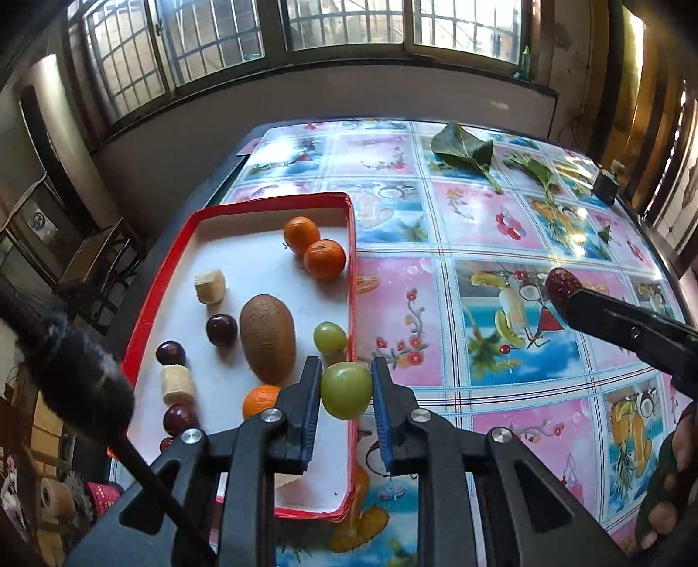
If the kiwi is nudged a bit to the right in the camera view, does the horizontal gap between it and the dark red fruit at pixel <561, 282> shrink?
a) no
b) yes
b
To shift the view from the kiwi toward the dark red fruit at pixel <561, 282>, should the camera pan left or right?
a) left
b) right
b
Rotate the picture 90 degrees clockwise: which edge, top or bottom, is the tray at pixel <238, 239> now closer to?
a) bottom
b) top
b
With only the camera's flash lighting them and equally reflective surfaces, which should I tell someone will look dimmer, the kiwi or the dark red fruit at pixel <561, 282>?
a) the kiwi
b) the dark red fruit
a
